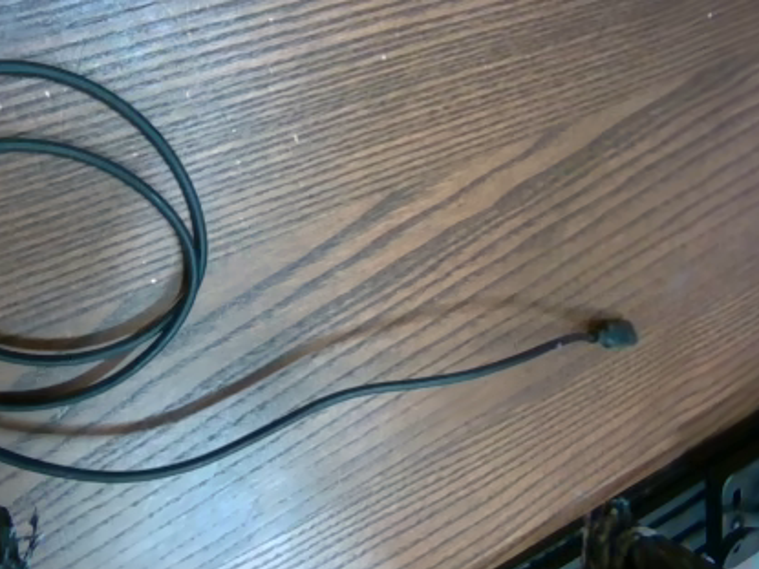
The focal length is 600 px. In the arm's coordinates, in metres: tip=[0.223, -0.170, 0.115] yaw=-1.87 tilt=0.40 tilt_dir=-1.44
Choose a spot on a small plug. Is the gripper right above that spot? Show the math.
Small plug: pixel (611, 330)
Where the gripper would land: (181, 330)
Error right in the picture ≈ 0.199 m
Error up in the picture ≈ -0.018 m
Picture right, in the arm's axes = (cos(yaw), sin(yaw)) = (cos(-1.87), sin(-1.87)) = (-0.295, -0.956)
Picture up, in the arm's axes = (-sin(yaw), cos(yaw)) = (0.956, -0.295)
Move = error right × picture right + error up × picture up = 0.199 × (-0.295, -0.956) + (-0.018) × (0.956, -0.295) = (-0.076, -0.185) m
Goal = tip + move = (0.223, -0.170) + (-0.076, -0.185) = (0.147, -0.355) m
Length of the move = √((-0.076)² + (-0.185)²) = 0.200 m
Lined up (within 0.02 m)? 0.200 ≥ 0.02, so no
